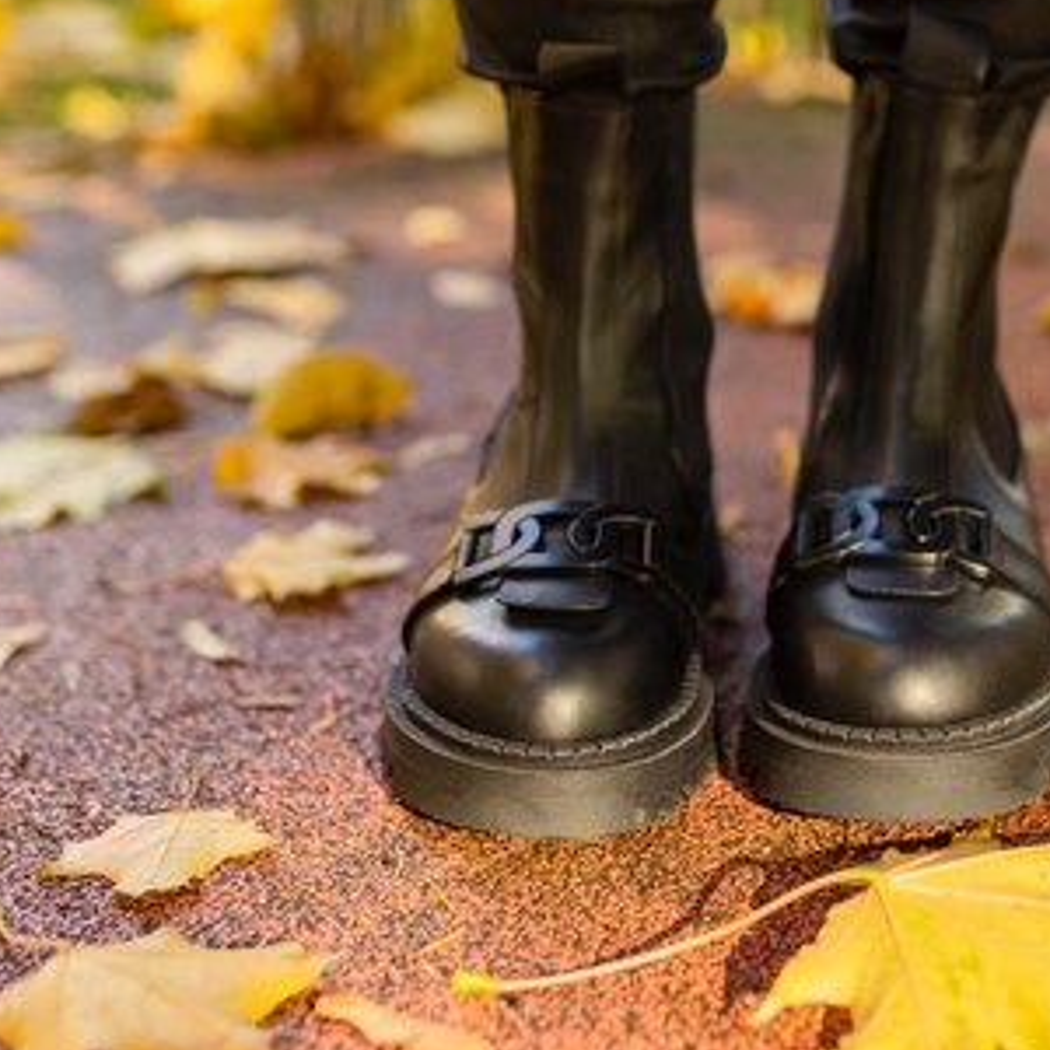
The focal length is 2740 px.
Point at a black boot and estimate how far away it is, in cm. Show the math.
Location: (911, 488)
Edge pixels: (904, 817), (932, 26)
Size in the image = √((932 - 904)² + (817 - 26)²) = 791 px
True size ≈ 26.7 cm
Distance from the camera = focal length · true size / size in the image = 2740 · 26.7 / 791 = 92.5 cm
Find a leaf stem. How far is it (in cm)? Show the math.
Location: (659, 950)
Edge pixels: (460, 992), (873, 876)
Size in the image = √((873 - 460)² + (992 - 876)²) = 429 px
True size ≈ 12.5 cm
Distance from the camera = focal length · true size / size in the image = 2740 · 12.5 / 429 = 79.8 cm
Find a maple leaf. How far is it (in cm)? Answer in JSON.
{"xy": [141, 1006], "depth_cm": 77.1}
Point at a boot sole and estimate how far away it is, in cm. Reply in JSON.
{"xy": [911, 757], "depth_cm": 87.7}
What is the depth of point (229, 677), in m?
1.005
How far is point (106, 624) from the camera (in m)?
1.051
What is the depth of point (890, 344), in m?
0.949
